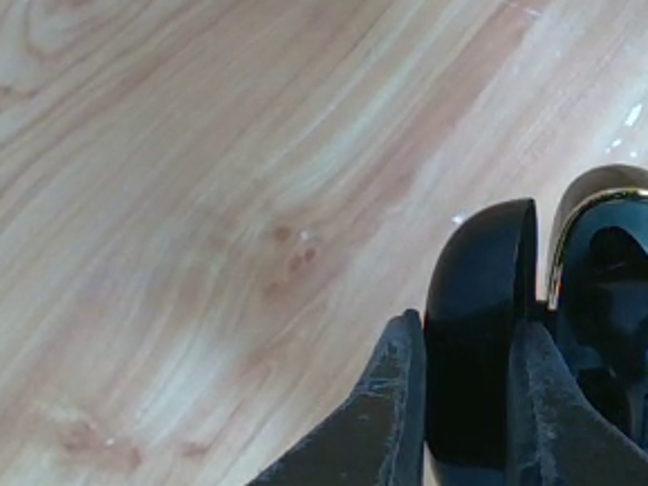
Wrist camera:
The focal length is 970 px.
depth of the point at (34, 455) - 33.0cm
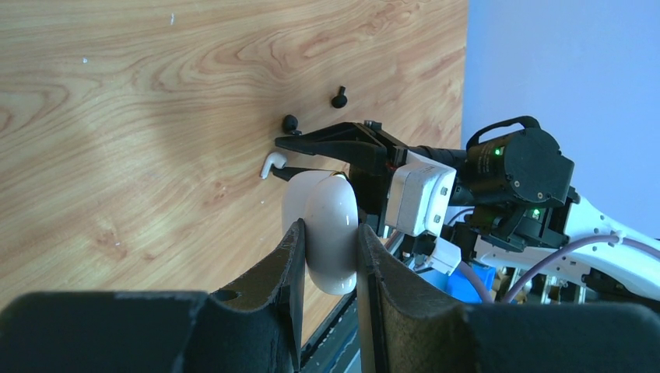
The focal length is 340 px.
depth of the white pebble-shaped charging case near (325, 234) - 13.3cm
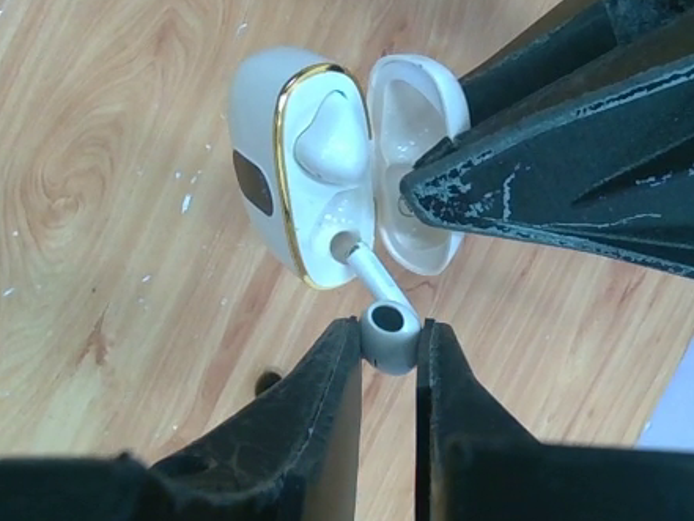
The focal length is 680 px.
depth of the white earbud near (384, 332) - 14.1cm
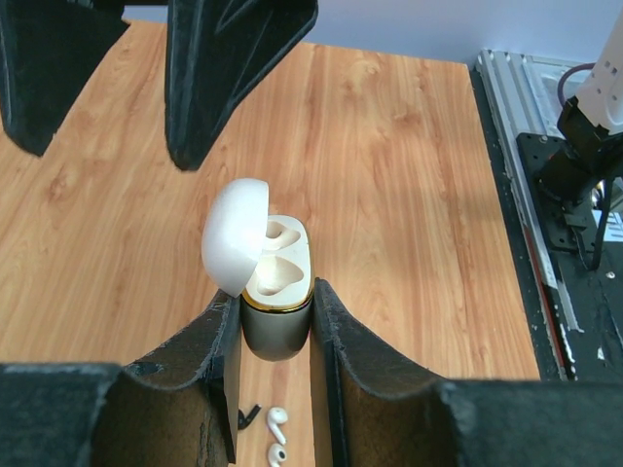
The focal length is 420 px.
depth of the lid near (235, 236) - 11.4cm
